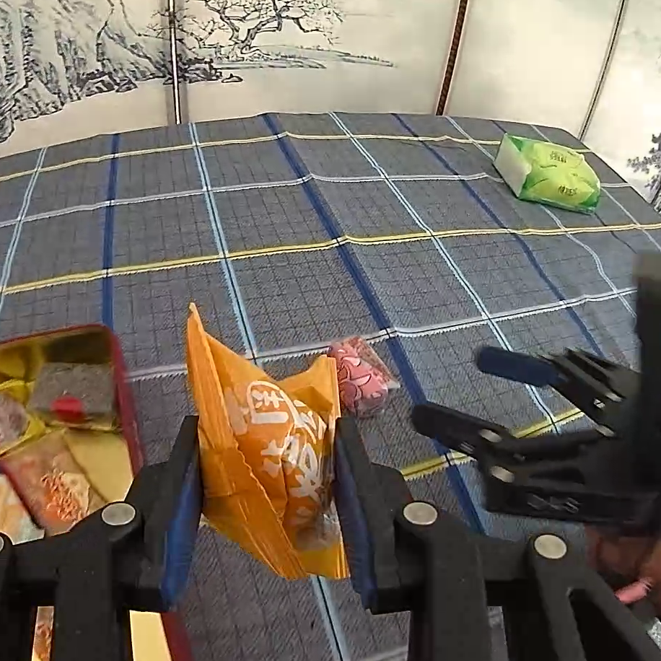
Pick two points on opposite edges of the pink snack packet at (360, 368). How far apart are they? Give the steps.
Actual size ≈ 5.1 cm
Opposite edges: (352, 337), (372, 411)
Size in pixels = √((372 - 352)² + (411 - 337)²) = 77 px
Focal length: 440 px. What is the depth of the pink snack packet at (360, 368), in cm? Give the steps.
Distance = focal length × actual size / size in pixels = 440 × 5.1 / 77 = 29.1 cm
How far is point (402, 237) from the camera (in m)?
0.418
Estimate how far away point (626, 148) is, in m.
0.911
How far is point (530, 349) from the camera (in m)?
0.333
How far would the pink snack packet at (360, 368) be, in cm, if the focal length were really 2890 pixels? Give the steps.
Distance = focal length × actual size / size in pixels = 2890 × 5.1 / 77 = 191.4 cm
